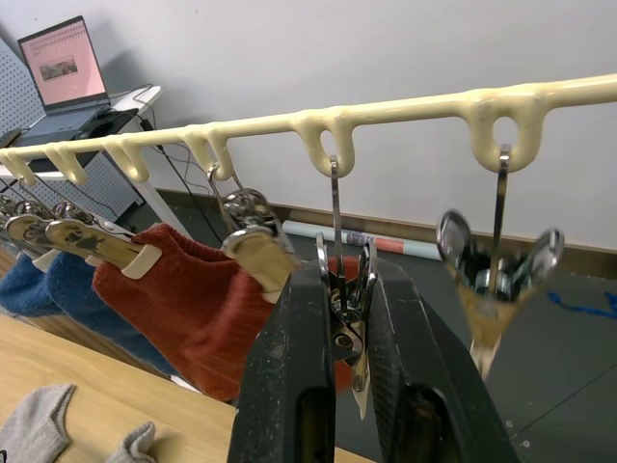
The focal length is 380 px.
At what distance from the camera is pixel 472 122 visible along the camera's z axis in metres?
0.106

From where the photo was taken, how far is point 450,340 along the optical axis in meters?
0.067

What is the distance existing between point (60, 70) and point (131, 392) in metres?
1.233

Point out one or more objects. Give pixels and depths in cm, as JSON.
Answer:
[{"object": "open laptop", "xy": [67, 68], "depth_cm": 117.8}]

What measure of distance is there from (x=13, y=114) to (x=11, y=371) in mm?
1387

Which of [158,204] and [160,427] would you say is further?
[158,204]

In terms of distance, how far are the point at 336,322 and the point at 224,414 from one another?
0.284 meters

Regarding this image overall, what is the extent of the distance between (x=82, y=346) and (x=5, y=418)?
3.76 inches

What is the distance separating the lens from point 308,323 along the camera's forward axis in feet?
0.227

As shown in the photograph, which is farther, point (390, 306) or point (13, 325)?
point (13, 325)

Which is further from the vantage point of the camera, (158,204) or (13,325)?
(158,204)

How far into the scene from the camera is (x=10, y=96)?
4.596ft

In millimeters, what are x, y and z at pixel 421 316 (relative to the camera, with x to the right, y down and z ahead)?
(21, 17, 71)

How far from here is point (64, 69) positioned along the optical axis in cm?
118.5

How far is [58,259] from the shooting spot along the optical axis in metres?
0.181

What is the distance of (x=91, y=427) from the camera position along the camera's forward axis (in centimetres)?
35.7

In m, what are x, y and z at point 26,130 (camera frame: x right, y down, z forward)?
(-0.924, -0.324, 1.208)

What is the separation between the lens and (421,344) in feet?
0.213
